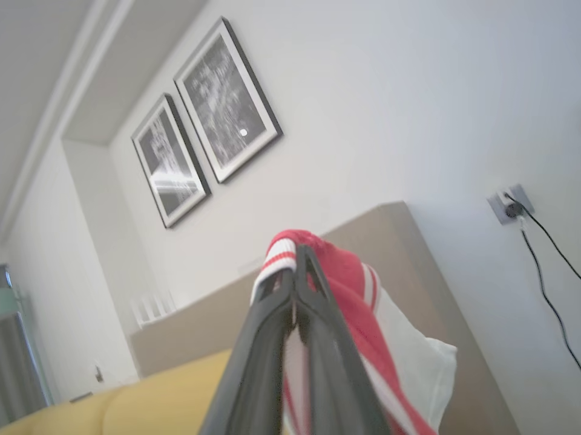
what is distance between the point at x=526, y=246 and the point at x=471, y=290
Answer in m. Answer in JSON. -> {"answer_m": 0.190}
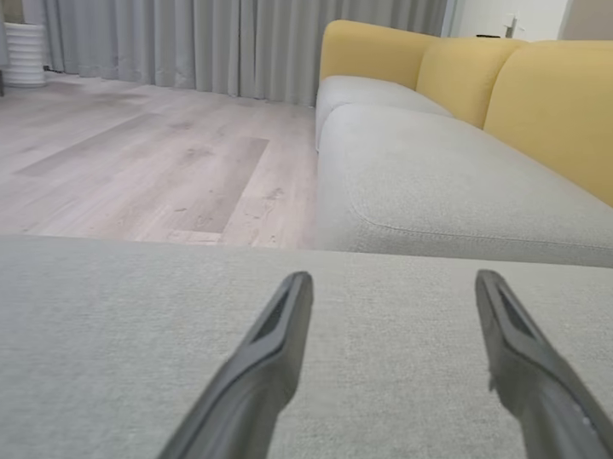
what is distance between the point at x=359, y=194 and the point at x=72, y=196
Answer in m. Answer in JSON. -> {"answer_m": 1.077}
